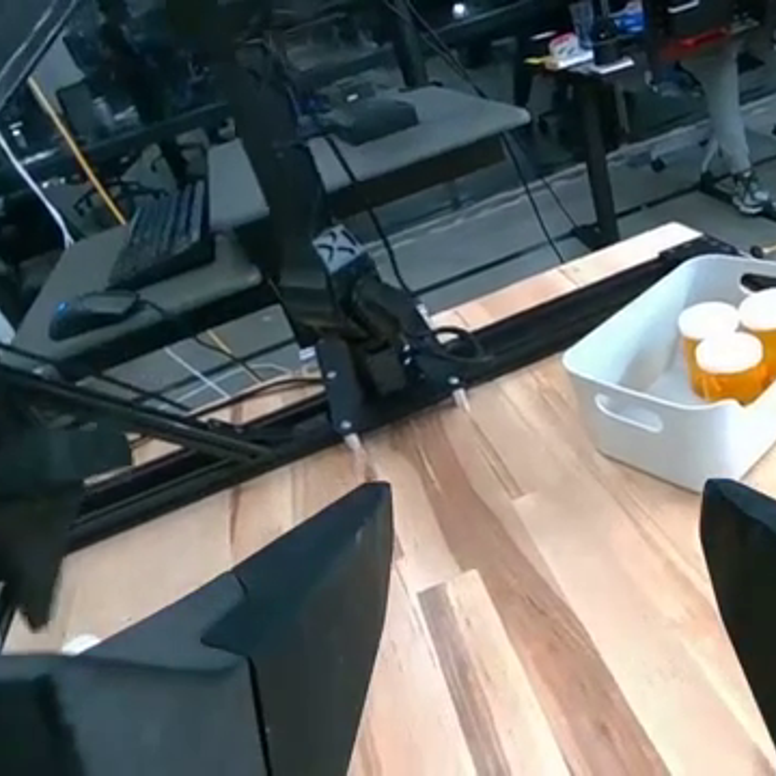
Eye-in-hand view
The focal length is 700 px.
Query: Looking down the gripper's axis, how far ahead of the tips is the white bin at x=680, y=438 (millimetres)?
Result: 323 mm or so.
Query: Side offset from my fingertips to the white bin (millimetres)?
Result: Roughly 114 mm to the right for the white bin.
